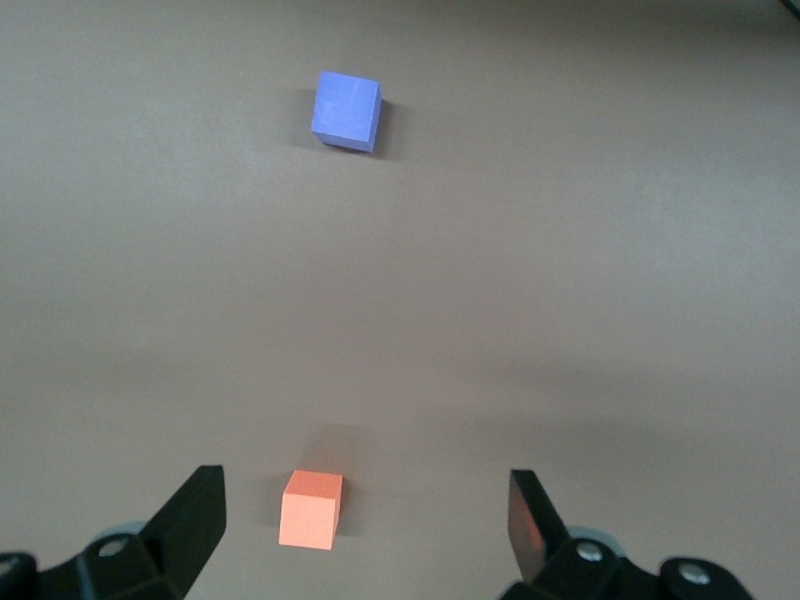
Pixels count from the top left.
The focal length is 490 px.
How far from the purple block at pixel <344, 110> is the orange block at pixel <313, 508>? A rough figure will do.
17 inches
In this image, is the purple block at pixel <344, 110> narrower than 6.4 inches?
Yes
Across, is the orange block at pixel <313, 508> bigger than 1 inch?
Yes
What's the range from the camera to the orange block at pixel <313, 508>? A rough figure will do.
22 inches
